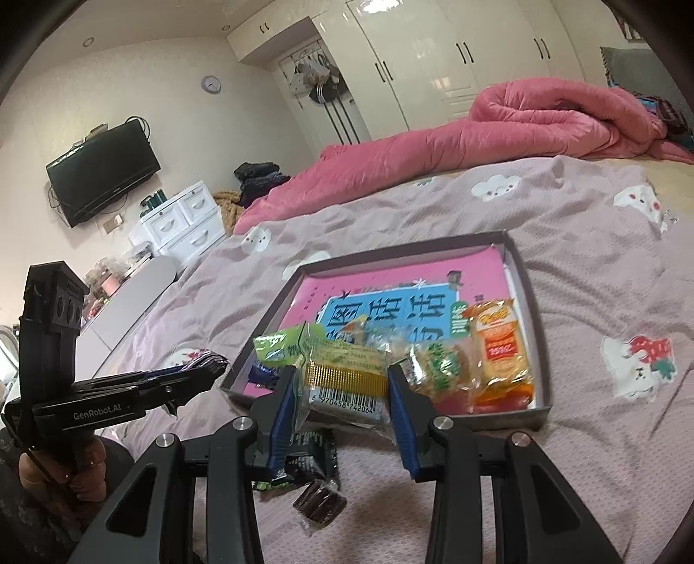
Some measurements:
> Order the spot at pixel [342, 370] and the spot at pixel [289, 263] by distance to the camera: which is closest?
spot at pixel [342, 370]
> For this image, determine the depth of the spot at pixel [256, 243]. I need it in cm. Leave out the unit.
63.9
> The spot at pixel [220, 204] is how far from the camera (cm)? Leave out the unit.
162.0
> How far away from the viewer does the spot at pixel [412, 90] sit (cm)? Leave out the unit.
179.3
> What's the camera depth reading for the spot at pixel [391, 85] (cm)? Leave out the unit.
180.9
> Estimate the real-world distance between the spot at pixel [289, 263] and the spot at pixel [412, 90]. I need it in cm. Leave out the unit.
239.0
> Estimate how far from the lens the spot at pixel [539, 175] is. I need it in cm. Leave out the unit.
32.5
